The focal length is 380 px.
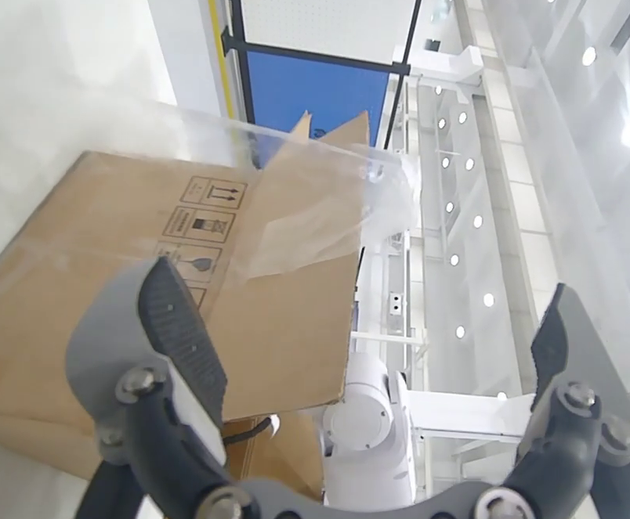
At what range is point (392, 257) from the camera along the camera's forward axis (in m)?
7.526

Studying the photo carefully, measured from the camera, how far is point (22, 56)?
282 millimetres

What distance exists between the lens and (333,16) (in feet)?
7.088

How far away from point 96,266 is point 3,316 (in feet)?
0.210

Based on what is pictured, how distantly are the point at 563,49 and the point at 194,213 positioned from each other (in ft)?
25.268

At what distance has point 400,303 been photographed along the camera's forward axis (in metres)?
7.132

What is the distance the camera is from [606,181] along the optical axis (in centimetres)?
506.6

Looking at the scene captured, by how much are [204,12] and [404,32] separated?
1.126m

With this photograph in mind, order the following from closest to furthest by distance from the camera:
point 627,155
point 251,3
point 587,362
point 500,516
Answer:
point 500,516 < point 587,362 < point 251,3 < point 627,155

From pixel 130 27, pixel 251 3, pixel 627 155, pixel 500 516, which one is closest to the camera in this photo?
pixel 500 516

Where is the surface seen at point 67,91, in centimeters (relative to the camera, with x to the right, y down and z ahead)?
(-20.6, -13.9, 33.1)

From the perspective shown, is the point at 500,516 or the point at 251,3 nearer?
the point at 500,516

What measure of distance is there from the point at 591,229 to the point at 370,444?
6428mm

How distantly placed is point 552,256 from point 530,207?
0.914 metres

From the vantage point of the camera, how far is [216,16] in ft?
7.350

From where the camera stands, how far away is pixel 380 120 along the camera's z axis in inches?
104.25

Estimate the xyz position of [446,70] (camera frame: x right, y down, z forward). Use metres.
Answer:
(2.447, -3.561, 6.779)

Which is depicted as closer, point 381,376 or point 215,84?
point 381,376

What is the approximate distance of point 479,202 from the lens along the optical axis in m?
6.879

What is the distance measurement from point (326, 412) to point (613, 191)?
645.1 cm

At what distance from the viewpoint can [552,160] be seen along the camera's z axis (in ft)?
19.406

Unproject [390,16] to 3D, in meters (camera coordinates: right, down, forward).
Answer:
(0.426, -1.395, 2.098)
